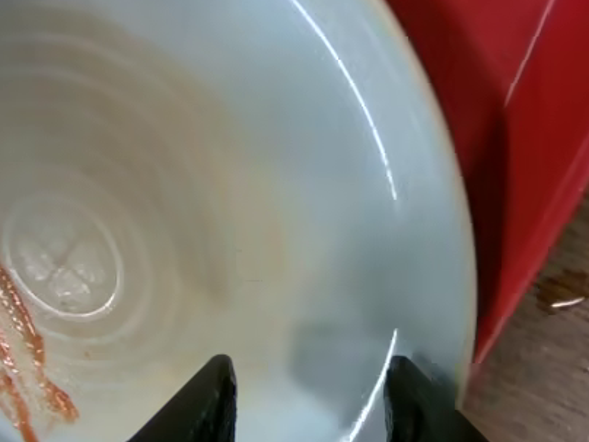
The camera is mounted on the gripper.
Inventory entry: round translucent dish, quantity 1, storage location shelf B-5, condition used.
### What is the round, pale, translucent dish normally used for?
It is normally used for holding food or other small contents.

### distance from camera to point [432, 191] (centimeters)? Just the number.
8.2

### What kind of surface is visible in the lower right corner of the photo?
A brown, wood-like surface.

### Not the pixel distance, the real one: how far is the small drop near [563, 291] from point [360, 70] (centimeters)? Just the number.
5.9

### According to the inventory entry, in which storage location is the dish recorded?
The dish is recorded at shelf B-5.

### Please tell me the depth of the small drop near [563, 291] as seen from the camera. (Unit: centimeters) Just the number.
9.2

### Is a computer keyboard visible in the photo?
No, there is none.

